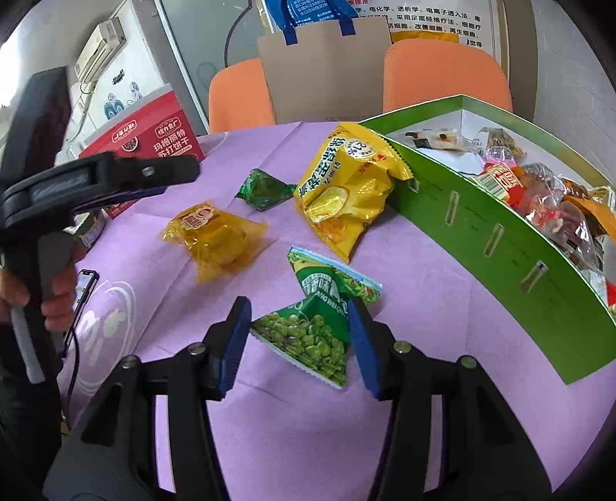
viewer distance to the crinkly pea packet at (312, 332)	4 inches
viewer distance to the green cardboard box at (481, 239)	5 inches
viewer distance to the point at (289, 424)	4 inches
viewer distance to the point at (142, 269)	9 inches
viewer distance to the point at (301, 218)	9 inches
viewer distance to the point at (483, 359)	4 inches
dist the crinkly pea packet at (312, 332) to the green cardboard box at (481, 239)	5 inches
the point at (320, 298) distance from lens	5 inches
